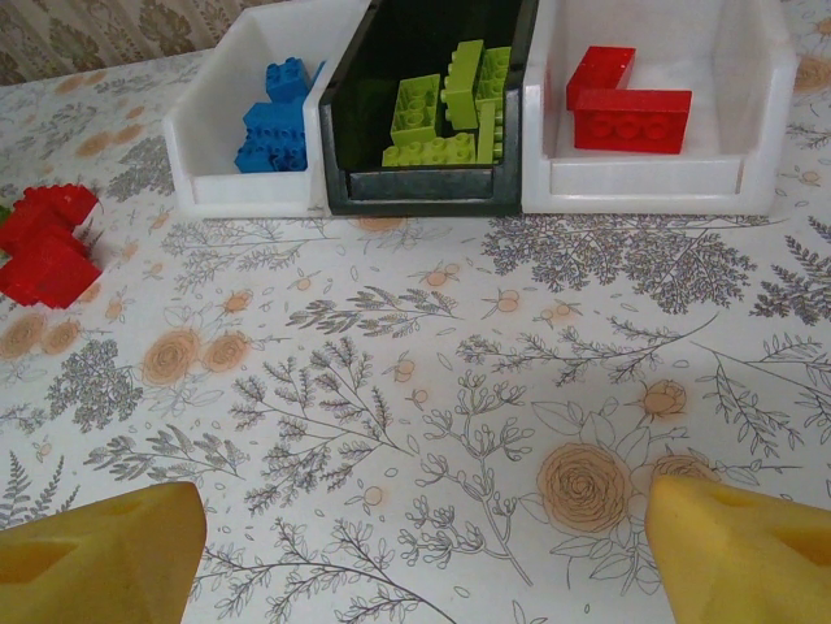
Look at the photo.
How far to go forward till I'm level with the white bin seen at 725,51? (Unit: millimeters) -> Approx. 276 millimetres
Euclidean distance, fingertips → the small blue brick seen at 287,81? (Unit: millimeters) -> Approx. 390 millimetres
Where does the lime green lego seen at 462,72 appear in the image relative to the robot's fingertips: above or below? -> Above
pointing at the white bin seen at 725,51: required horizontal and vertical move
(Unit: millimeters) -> 189 millimetres right, 86 millimetres up
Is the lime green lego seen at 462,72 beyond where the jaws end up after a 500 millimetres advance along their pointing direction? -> No
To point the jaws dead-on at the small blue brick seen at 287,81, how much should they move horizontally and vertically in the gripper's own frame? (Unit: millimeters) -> 103 millimetres left, 68 millimetres up
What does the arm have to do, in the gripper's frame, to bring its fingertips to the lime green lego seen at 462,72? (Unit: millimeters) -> 32 millimetres right, 74 millimetres up, 326 millimetres forward
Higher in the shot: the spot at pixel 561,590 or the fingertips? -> The fingertips
